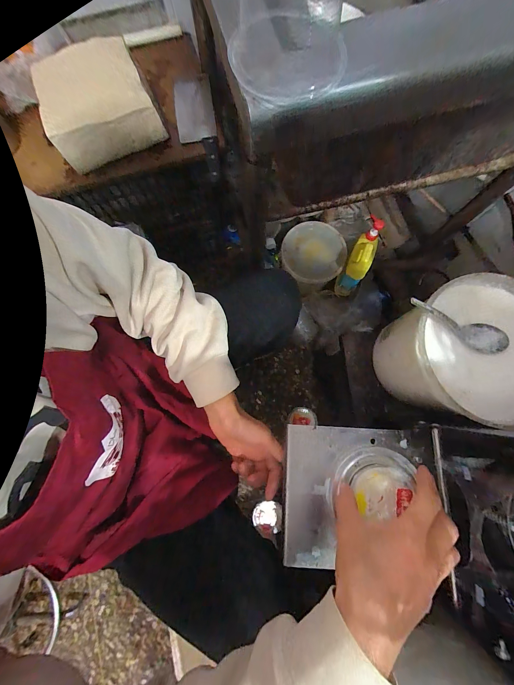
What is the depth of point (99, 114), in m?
0.467
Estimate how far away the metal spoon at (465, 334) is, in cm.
36.1
